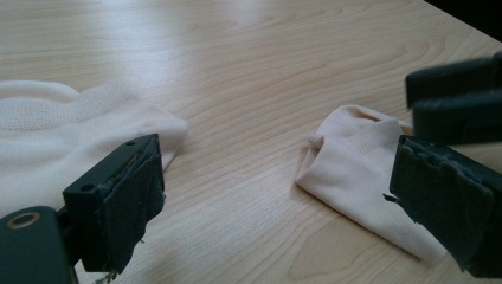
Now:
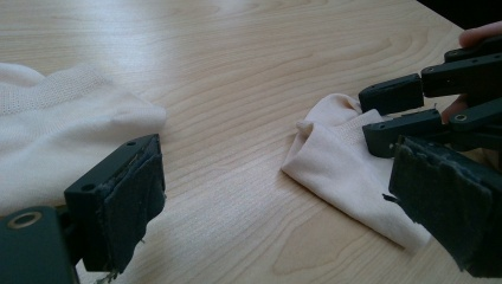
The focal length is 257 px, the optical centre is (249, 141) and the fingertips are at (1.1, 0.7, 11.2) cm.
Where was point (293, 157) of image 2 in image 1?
[306, 171]
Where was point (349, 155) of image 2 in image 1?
[363, 165]
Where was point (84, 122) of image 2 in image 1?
[114, 134]
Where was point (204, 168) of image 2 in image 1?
[222, 177]
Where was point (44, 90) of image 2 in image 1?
[79, 105]
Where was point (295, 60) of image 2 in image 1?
[309, 71]
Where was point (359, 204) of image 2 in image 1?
[374, 215]
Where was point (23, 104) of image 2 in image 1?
[61, 119]
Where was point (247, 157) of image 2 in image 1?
[263, 166]
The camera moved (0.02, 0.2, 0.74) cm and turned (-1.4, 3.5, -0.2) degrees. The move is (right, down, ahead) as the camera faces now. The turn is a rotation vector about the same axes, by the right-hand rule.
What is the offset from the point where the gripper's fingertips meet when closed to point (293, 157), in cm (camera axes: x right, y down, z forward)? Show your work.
Match in image 1: (306, 171)
Lens distortion: small
Without the rotation = (306, 171) rotated by (1.4, -3.5, 0.2) degrees = (290, 165)
Parallax in y = 165 − 157 = 8 px, too small to triangulate
Depth ≈ 14.8 cm
Right of the camera = (x − centre x) × depth / focal length = (293 − 249) × 14.8 / 257 = 2.5 cm
Down from the camera = (y − centre y) × depth / focal length = (157 − 141) × 14.8 / 257 = 0.9 cm
From the fingertips = (right, down, depth) − fingertips = (2.5, 0.9, 14.8) − (1.1, 0.7, 11.2) = (1.4, 0.2, 3.6) cm
Is that point where the fingertips would close? no
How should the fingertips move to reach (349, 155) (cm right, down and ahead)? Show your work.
Match in image 1: (363, 165)
Lens distortion: small
Without the rotation = (363, 165) rotated by (1.4, -3.5, 0.2) degrees = (344, 159)
Parallax in x = 344 − 349 = -5 px, too small to triangulate
Depth ≈ 15.1 cm
Right of the camera = (x − centre x) × depth / focal length = (349 − 249) × 15.1 / 257 = 5.9 cm
Down from the camera = (y − centre y) × depth / focal length = (155 − 141) × 15.1 / 257 = 0.8 cm
From the fingertips = (right, down, depth) − fingertips = (5.9, 0.8, 15.1) − (1.1, 0.7, 11.2) = (4.8, 0.1, 3.9) cm
Is that point where the fingertips would close? no
